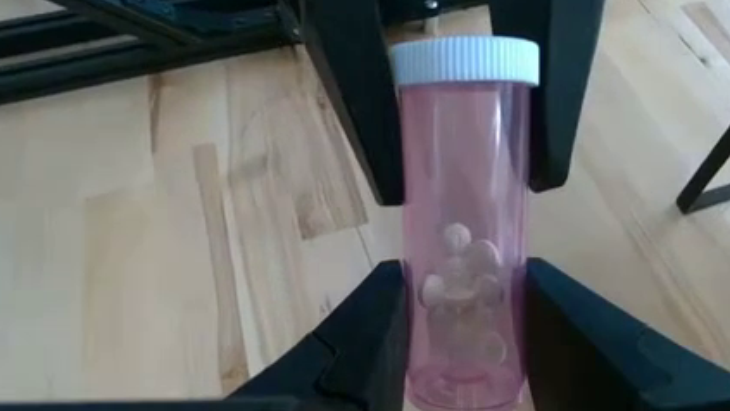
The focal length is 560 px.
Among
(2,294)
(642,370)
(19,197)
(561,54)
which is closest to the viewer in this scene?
(642,370)

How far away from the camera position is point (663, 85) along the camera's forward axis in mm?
408

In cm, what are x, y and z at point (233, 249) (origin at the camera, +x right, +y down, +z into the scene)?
(-8.0, 2.7, 35.6)

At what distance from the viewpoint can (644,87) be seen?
40.8 cm

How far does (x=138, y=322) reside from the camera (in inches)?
13.18

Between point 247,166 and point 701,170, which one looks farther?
point 247,166

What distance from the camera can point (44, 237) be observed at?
0.37m

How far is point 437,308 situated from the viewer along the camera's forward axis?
0.10m

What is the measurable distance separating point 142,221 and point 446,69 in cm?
32.2

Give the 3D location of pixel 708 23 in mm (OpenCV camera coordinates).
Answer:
(291, -154, 443)

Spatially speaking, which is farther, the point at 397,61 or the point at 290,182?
the point at 290,182

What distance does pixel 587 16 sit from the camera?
96 millimetres

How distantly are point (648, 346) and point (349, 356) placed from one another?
0.122 ft

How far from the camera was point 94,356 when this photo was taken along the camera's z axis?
1.067ft

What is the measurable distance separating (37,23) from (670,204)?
1.610 feet

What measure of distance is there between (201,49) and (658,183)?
35.0cm

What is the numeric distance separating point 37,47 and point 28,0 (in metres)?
0.07

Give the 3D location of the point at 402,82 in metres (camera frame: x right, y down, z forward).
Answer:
(0.007, -0.022, 0.097)

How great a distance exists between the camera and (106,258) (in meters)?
0.36

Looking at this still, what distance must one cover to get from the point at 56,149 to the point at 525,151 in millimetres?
399

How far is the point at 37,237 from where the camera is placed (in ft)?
1.22

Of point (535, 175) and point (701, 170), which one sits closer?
point (535, 175)

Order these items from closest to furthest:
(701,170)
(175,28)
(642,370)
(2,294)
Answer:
(642,370) → (701,170) → (2,294) → (175,28)
